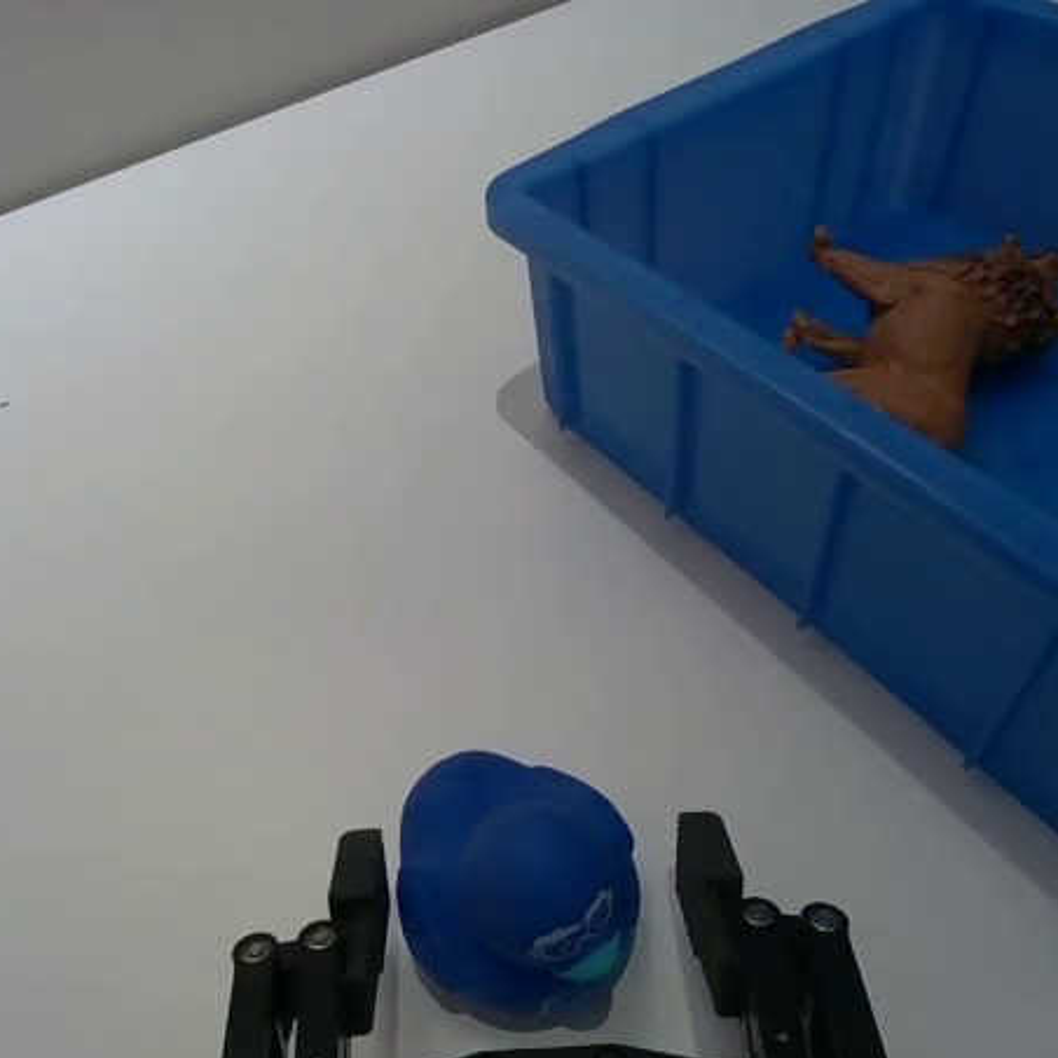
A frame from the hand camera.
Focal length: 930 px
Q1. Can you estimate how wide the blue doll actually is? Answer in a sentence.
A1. To fit around the blue doll, the fingers should spread 4.6 centimeters.

